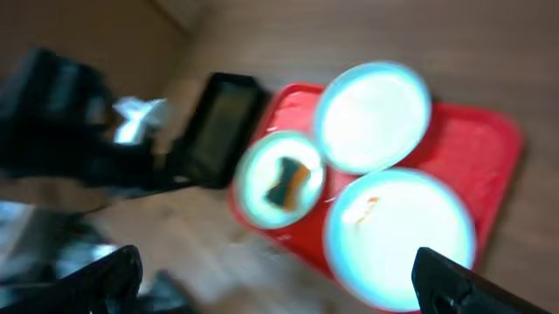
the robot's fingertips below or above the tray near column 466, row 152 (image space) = below
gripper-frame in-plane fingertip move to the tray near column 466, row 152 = 0.26 m right, 0.08 m down
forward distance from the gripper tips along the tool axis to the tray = 0.28 m
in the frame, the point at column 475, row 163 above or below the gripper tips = above
